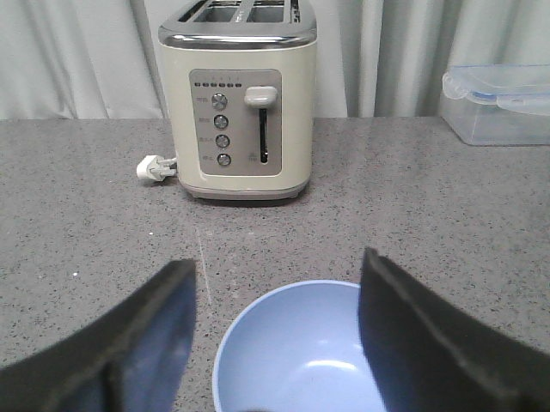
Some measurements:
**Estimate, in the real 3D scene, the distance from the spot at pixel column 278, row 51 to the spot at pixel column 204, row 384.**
26.9 cm.

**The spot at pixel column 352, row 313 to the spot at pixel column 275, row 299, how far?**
5.5 cm.

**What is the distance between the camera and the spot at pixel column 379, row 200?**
47.1 cm.

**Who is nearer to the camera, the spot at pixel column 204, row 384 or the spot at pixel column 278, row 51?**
The spot at pixel column 204, row 384.

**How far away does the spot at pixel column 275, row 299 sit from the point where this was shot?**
28.2 cm.

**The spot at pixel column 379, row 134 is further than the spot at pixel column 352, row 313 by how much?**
32.4 cm.

